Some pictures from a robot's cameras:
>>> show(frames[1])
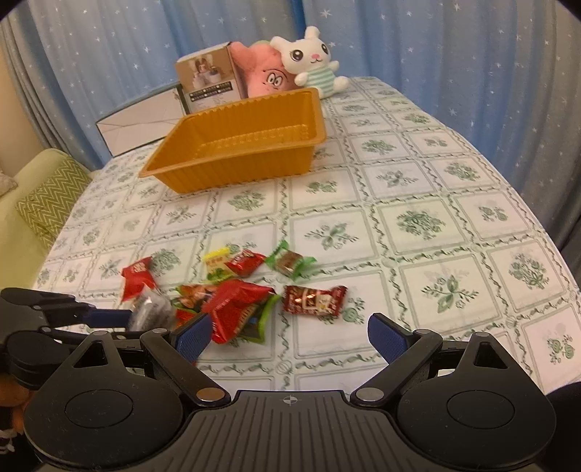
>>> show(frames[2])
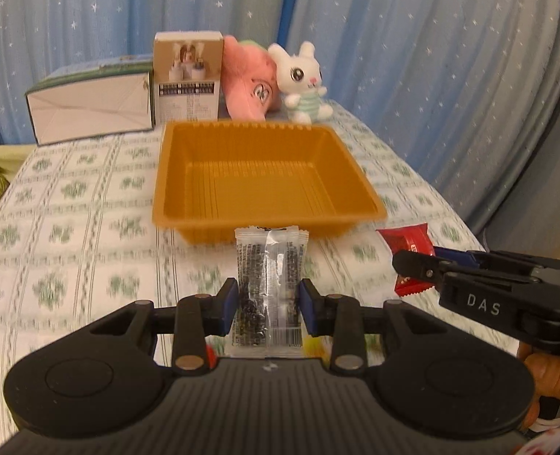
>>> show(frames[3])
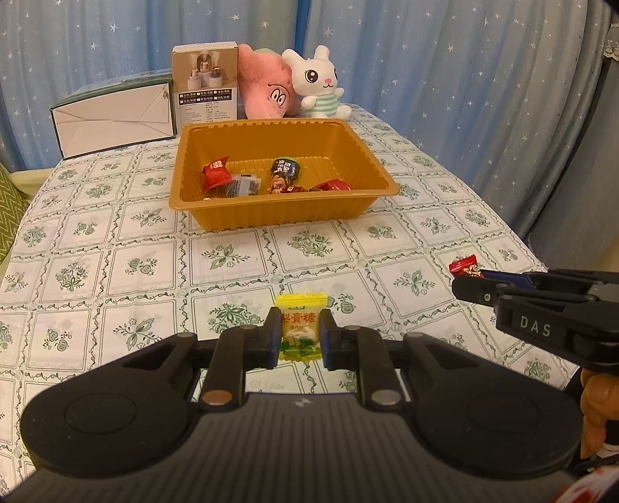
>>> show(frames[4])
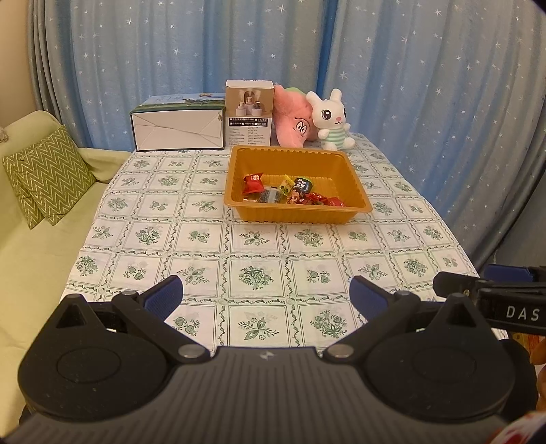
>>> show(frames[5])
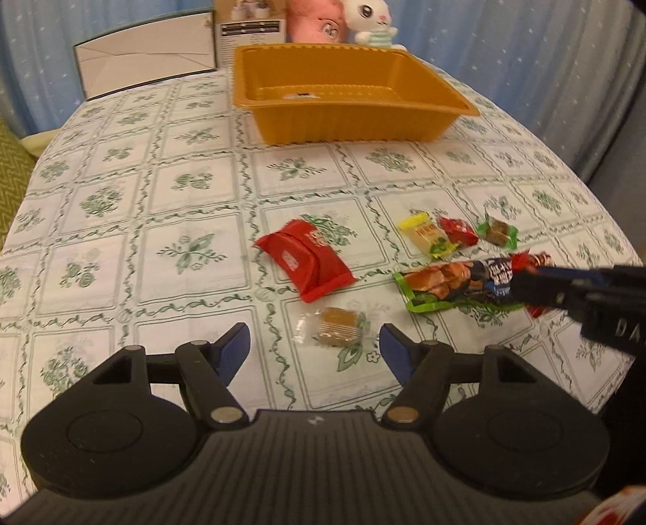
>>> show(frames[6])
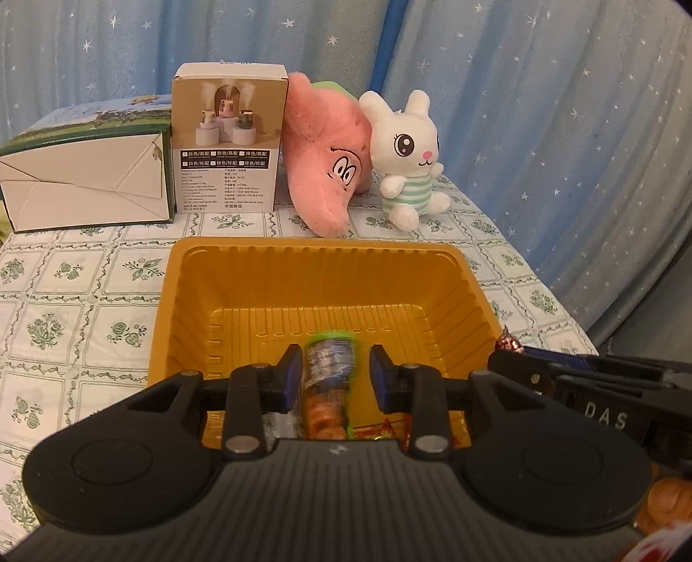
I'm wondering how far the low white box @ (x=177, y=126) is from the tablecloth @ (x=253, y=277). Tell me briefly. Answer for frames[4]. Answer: Straight line: 0.478 metres.
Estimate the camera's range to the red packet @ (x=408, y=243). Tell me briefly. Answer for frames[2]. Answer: The red packet @ (x=408, y=243) sits about 0.193 metres away.
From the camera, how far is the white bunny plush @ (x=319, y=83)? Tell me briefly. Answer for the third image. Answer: I'd estimate 0.527 metres.
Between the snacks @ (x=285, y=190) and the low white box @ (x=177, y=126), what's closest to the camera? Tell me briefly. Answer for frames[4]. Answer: The snacks is nearer.
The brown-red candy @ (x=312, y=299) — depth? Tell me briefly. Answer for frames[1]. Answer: I'd say 0.215 metres.
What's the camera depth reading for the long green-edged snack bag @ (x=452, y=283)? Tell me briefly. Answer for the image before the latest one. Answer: It's about 0.180 metres away.
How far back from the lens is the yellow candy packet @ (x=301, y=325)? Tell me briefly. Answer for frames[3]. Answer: About 0.143 metres from the camera.
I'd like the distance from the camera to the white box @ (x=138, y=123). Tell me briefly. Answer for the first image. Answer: About 0.557 metres from the camera.
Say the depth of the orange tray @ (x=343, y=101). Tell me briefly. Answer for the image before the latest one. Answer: It's roughly 0.246 metres from the lens.
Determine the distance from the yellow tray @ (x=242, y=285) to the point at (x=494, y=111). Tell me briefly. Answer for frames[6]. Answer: Best guess: 0.643 metres.
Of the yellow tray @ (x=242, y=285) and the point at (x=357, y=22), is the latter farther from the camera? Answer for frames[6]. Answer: yes
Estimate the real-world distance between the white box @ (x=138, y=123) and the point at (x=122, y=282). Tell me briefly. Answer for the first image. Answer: 0.483 metres
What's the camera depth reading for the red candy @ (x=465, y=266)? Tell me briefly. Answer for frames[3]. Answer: Roughly 0.194 metres.
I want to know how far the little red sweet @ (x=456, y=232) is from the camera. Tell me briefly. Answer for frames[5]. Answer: I'd estimate 0.218 metres.
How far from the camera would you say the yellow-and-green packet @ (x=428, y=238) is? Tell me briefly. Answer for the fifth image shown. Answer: Looks like 0.216 metres.
